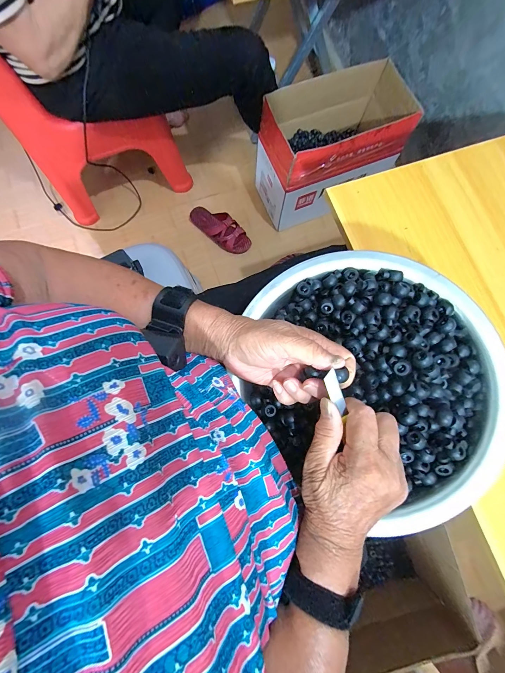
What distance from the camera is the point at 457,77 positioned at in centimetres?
75.6

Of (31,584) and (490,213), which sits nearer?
(31,584)

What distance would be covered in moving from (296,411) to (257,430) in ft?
0.253

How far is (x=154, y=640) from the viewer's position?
123 millimetres

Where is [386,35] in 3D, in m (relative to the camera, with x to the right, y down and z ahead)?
(0.443, -0.993, 0.911)

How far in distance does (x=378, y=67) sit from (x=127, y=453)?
1.088m

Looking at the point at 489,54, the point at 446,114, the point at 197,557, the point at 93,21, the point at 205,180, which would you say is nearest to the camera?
the point at 197,557

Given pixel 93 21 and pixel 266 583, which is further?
pixel 93 21

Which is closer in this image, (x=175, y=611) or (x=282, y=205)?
(x=175, y=611)

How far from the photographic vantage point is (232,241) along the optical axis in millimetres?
934

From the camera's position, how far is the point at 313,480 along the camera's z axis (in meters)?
0.232

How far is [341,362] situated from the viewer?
0.245 metres

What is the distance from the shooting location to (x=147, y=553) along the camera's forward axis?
0.446 ft

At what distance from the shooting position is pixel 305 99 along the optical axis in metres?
0.779

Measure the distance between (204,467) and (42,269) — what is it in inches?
9.35

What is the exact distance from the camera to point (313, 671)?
0.653ft

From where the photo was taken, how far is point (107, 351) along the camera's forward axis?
0.175 metres

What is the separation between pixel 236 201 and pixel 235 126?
1.003 ft

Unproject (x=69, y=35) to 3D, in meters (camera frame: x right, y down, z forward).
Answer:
(-0.341, -0.563, 0.517)

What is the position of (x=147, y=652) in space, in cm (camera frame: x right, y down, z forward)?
(-4.6, 13.7, 12.0)

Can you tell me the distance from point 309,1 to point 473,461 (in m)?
1.102

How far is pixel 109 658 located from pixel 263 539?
13.1 centimetres

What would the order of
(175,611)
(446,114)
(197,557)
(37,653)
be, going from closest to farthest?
1. (37,653)
2. (175,611)
3. (197,557)
4. (446,114)
